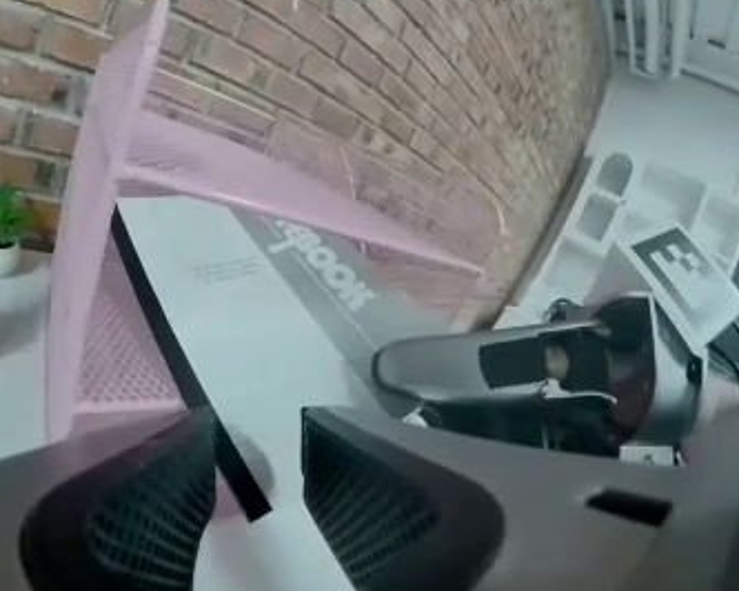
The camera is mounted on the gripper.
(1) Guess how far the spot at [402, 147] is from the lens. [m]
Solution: It's 0.759m away.
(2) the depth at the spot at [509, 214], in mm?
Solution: About 1548mm.
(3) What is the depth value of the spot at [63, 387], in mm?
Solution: I'd say 77mm.
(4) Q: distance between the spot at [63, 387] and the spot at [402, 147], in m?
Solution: approx 0.799m
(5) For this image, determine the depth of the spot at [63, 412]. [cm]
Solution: 8.8cm or so.
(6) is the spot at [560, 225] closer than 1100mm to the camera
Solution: No
